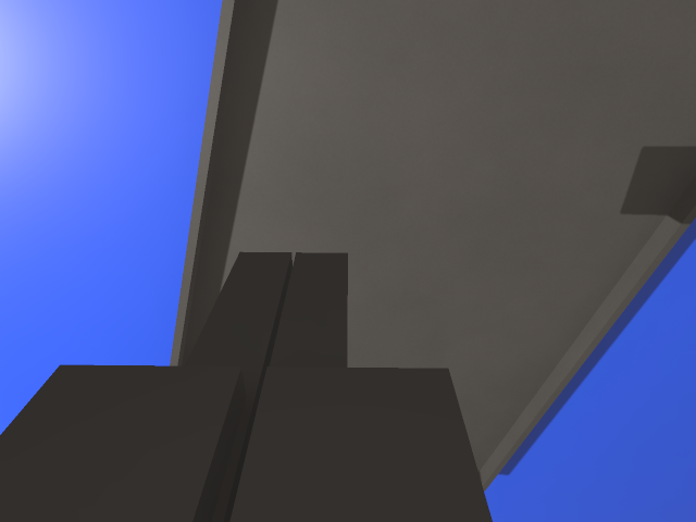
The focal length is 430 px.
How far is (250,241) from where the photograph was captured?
16.7 centimetres

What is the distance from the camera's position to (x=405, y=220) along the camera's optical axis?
0.534 feet

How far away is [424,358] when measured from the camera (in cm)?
19.7

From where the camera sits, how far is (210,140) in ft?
0.458

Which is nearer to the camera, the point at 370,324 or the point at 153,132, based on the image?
the point at 153,132

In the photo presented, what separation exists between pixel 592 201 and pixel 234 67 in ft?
0.446

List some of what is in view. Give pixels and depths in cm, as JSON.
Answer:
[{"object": "tray", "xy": [452, 178], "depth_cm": 15.5}]

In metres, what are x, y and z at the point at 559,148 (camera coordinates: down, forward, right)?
(-0.040, 0.150, 0.074)

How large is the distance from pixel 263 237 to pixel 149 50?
0.072m

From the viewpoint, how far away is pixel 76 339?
0.194 m

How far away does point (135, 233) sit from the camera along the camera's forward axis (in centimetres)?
16.8

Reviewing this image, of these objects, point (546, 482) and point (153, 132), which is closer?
point (153, 132)

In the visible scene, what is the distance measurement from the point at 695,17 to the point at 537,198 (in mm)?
69

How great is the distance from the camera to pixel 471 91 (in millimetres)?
140

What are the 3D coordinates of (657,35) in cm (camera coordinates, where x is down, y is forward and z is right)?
(-7.0, 13.3, 9.6)

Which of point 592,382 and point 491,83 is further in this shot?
point 592,382

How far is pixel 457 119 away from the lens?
0.475 ft

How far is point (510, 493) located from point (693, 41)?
239 millimetres
